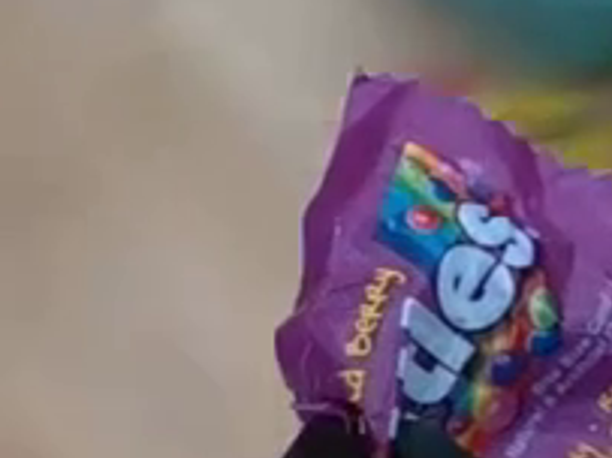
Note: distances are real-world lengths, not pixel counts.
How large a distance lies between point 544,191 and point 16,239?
288mm

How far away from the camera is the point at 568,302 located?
114 mm

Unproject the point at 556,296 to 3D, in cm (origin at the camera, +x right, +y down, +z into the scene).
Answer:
(2.9, 0.8, 11.4)

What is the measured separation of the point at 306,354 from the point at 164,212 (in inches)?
10.51

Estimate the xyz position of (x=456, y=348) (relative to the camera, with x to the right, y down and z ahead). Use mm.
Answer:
(17, 13, 108)

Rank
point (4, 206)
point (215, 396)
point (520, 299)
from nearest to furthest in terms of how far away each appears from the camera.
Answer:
point (520, 299)
point (215, 396)
point (4, 206)

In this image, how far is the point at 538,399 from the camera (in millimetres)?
111

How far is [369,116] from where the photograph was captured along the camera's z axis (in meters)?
0.117

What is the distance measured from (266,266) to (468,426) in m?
0.247

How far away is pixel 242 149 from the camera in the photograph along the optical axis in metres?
0.370

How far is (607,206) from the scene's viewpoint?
0.119 meters

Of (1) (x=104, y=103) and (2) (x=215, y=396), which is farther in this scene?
(1) (x=104, y=103)

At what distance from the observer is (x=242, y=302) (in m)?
0.349

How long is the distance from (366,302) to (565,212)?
0.028 meters

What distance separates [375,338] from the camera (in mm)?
106

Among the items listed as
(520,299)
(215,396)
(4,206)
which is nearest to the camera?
(520,299)

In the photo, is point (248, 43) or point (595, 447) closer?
point (595, 447)

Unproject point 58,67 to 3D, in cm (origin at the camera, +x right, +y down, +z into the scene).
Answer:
(-9.9, -6.4, 39.4)

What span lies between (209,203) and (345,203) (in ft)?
0.839

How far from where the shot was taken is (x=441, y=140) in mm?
117

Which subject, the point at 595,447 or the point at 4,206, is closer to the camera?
the point at 595,447

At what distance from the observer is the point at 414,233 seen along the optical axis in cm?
11.1

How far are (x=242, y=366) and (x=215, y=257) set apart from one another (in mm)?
42
